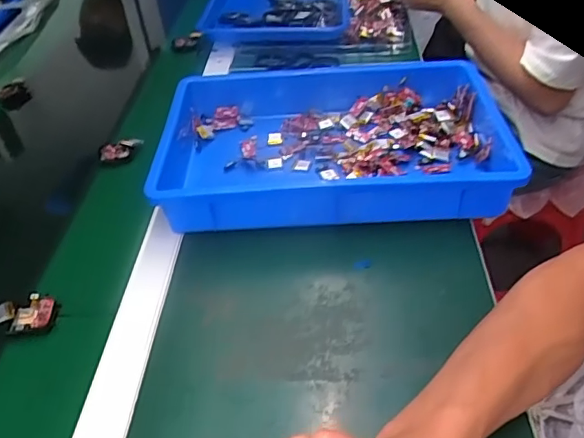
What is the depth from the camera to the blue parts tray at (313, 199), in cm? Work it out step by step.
Edges: (143, 187), (530, 168)
Physical span across the view ≈ 45.1 cm
Span in the image = √((530 - 143)² + (187 - 168)²) = 387 px
Focal length ≈ 540 px
Distance = focal length × physical span / span in the image = 540 × 45.1 / 387 = 62.9 cm
